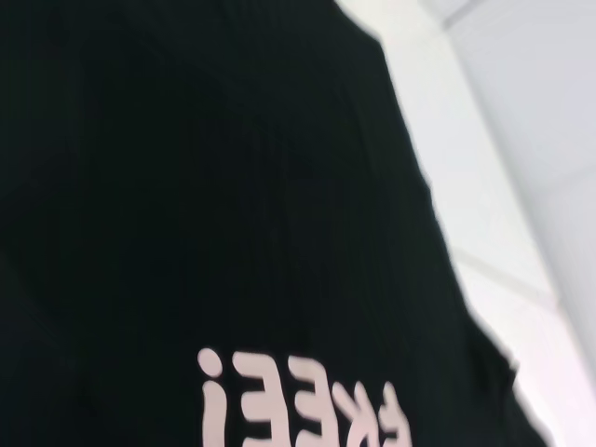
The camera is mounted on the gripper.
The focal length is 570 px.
(1) The surface at (x=403, y=333) and the surface at (x=166, y=326): which of them is farther from the lens?
Solution: The surface at (x=403, y=333) is the more distant one.
(2) what depth is the shirt at pixel (x=234, y=232) at
Answer in inches.
Solution: 12.3 inches or so.
(3) From where the camera sits, does the surface at (x=54, y=376) lie nearer than the surface at (x=563, y=108)?
Solution: Yes
